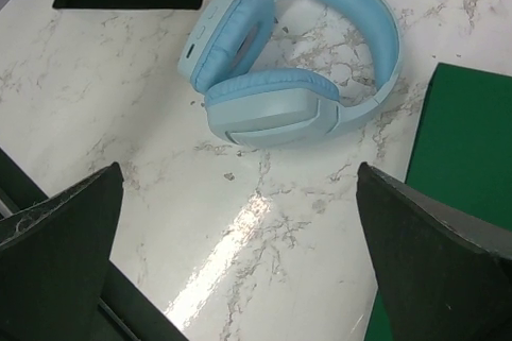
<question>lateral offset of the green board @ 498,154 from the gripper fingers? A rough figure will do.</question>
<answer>Right 19 cm</answer>
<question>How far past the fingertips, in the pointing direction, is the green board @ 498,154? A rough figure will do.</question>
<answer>About 10 cm</answer>
